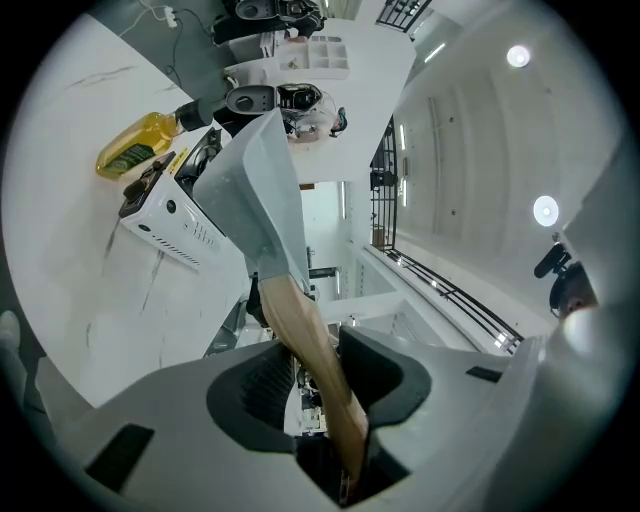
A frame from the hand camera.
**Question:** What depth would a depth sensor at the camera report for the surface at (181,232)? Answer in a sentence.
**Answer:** In this image, the depth of the surface at (181,232) is roughly 0.7 feet.

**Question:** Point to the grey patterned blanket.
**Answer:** This photo doesn't show any grey patterned blanket.

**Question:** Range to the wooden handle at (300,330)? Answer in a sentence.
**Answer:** From where the picture was taken, the wooden handle at (300,330) is about 0.3 feet away.

